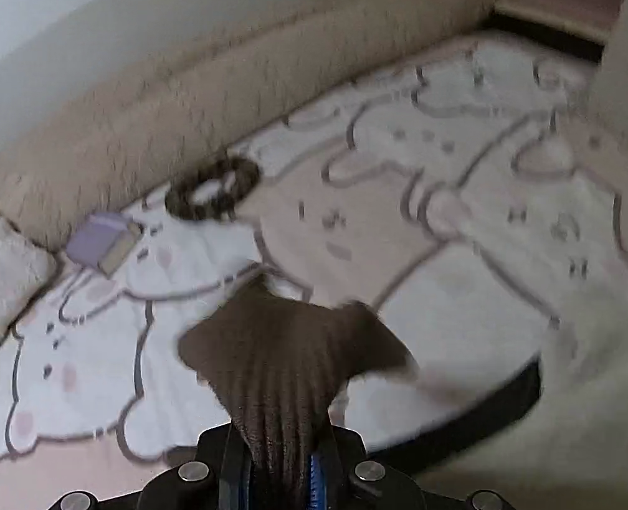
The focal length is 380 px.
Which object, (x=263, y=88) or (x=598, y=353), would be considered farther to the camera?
(x=263, y=88)

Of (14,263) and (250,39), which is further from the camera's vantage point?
(250,39)

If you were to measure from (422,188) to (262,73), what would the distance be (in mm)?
407

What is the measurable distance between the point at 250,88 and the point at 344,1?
0.352 m

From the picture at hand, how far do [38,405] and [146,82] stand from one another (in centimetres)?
63.6

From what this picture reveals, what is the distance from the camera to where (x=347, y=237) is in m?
0.458

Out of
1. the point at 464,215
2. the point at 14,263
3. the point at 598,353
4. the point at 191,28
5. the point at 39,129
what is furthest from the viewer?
the point at 191,28

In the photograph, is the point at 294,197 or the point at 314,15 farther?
the point at 314,15

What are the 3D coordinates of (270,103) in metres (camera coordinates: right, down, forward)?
(-0.078, -0.292, 0.694)

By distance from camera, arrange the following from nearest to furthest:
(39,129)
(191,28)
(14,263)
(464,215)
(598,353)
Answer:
(598,353)
(464,215)
(14,263)
(39,129)
(191,28)

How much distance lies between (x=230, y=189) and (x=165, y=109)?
25.6 cm

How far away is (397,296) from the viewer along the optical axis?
38.4 cm

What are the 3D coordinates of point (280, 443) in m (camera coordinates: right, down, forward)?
(-0.008, 0.047, 0.087)

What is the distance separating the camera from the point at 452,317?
0.351 metres

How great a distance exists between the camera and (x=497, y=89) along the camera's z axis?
1.976 feet

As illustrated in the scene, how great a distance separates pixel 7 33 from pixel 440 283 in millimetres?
1047

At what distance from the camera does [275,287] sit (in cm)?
43.5

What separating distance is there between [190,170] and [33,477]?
539 millimetres

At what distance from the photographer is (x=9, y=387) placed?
0.438 meters

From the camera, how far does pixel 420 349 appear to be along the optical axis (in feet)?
1.107

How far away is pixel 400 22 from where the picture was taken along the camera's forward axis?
0.717 metres

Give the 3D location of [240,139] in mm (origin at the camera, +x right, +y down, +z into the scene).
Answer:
(-135, -219, 691)

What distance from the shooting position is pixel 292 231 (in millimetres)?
492
